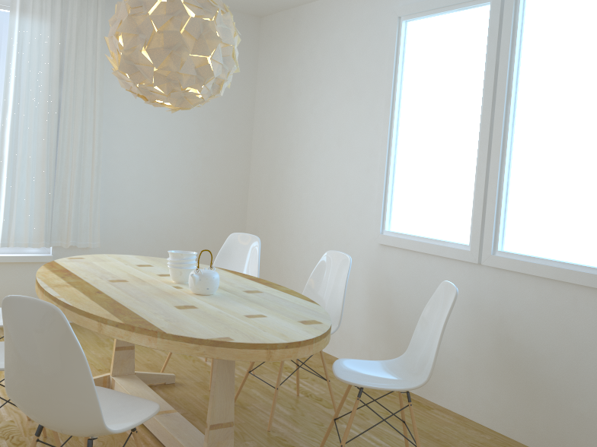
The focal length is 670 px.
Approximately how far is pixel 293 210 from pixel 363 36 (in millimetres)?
1516

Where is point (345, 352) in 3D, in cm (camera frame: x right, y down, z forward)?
(34, 93, 489)

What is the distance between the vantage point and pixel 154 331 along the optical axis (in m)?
2.46

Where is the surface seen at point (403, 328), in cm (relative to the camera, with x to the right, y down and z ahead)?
(68, 67, 438)

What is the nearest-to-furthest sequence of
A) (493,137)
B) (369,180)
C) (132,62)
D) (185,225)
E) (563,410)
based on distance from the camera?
(132,62) → (563,410) → (493,137) → (369,180) → (185,225)

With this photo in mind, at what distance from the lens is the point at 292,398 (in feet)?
13.2

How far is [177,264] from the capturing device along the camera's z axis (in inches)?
134

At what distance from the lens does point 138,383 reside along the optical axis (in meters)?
3.78

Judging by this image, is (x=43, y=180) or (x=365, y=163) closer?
(x=365, y=163)

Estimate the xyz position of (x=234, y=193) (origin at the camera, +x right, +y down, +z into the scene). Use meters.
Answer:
(-0.58, -0.27, 6.08)

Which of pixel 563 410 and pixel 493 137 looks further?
pixel 493 137

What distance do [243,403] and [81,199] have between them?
2309mm

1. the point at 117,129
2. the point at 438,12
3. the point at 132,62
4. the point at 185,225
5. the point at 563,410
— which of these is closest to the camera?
the point at 132,62

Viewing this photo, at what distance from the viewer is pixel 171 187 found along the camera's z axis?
574cm

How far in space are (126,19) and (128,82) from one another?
0.29m

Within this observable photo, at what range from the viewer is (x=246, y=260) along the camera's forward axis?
4.47m

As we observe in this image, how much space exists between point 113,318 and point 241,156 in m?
3.62

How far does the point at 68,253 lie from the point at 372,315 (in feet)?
8.06

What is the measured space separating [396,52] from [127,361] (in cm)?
258

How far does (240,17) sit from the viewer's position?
592 cm

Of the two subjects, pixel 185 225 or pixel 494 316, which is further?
pixel 185 225

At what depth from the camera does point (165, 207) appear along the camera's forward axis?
574 cm

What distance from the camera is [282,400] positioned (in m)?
3.98
